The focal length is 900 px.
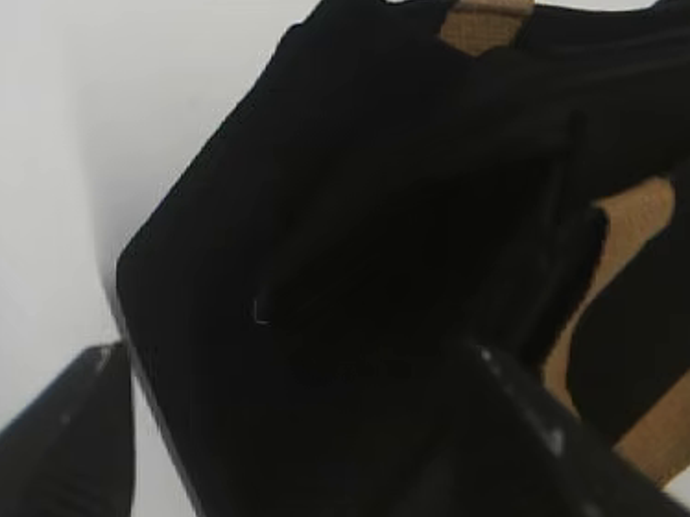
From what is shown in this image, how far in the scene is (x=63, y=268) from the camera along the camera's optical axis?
0.335m

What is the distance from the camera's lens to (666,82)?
0.257 meters

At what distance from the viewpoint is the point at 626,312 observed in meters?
0.286

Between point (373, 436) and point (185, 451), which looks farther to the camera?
point (185, 451)

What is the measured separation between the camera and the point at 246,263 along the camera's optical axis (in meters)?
0.280

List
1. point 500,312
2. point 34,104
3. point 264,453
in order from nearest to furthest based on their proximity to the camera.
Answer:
point 500,312 → point 264,453 → point 34,104

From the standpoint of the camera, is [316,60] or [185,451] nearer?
[316,60]

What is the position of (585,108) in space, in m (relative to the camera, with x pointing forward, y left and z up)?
(0.236, -0.061, 0.039)

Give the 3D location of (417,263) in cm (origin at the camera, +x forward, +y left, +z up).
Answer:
(24.2, -1.9, -0.1)

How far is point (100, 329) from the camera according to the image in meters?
0.329

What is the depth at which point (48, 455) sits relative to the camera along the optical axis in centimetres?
8.8

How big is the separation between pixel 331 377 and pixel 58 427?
0.557ft

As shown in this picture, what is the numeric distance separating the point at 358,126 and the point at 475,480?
0.151 metres

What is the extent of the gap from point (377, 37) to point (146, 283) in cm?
13.5

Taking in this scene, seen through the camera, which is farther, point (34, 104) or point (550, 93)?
point (34, 104)

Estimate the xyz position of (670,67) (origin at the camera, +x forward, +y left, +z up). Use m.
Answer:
(0.261, -0.091, 0.054)

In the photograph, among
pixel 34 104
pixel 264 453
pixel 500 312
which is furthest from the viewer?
pixel 34 104

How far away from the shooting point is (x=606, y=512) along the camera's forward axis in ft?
0.276

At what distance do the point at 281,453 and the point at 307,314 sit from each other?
0.142 ft

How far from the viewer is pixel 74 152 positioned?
14.45 inches

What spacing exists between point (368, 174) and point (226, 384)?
9.0 cm

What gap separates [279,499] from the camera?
28.0 cm

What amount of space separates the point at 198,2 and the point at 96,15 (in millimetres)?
61
